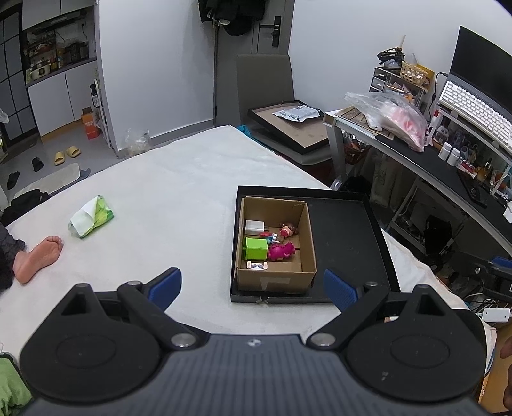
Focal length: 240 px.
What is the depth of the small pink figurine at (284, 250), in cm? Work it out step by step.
True size ≈ 6.3 cm
Edges: (267, 253), (295, 249)
Apparent size = √((295 - 267)² + (253 - 249)²) = 28 px
Distance from the camera = focal length · true size / apparent size = 240 · 6.3 / 28 = 54.0 cm
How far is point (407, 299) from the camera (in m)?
0.077
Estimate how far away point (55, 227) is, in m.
0.560
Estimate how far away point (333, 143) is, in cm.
80.0
